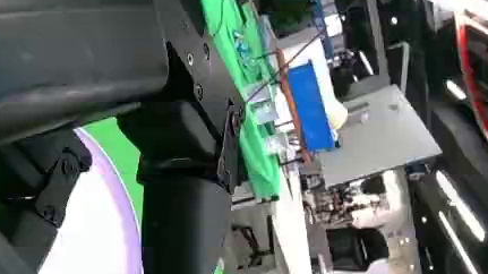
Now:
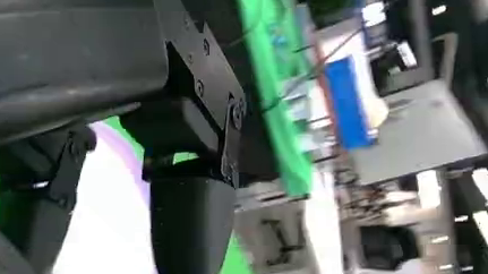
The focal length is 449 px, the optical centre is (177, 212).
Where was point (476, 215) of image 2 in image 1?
[437, 216]
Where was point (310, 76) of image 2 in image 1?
[274, 81]
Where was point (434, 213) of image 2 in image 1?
[396, 215]
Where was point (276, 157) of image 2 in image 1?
[243, 160]
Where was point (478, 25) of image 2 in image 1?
[429, 35]
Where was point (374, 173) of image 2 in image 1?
[337, 175]
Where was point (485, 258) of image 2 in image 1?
[448, 258]
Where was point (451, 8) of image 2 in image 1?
[401, 20]
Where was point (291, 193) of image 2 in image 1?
[258, 194]
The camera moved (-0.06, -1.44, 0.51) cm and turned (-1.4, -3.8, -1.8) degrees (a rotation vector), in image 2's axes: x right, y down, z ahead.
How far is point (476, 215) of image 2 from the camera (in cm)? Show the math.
In image 1: (437, 216)
Lens distortion: small
With the camera's turn undone = (437, 216) rotated by (1.4, 3.8, 1.8) degrees = (478, 214)
Parallax in x = 478 − 476 = 2 px, too small to triangulate
Estimated depth ≈ 364.8 cm
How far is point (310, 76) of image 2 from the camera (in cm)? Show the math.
In image 1: (274, 81)
Lens distortion: small
With the camera's turn undone = (274, 81) rotated by (1.4, 3.8, 1.8) degrees = (311, 70)
Parallax in y = 70 − 76 = -6 px, too small to triangulate
Estimated depth ≈ 109.0 cm
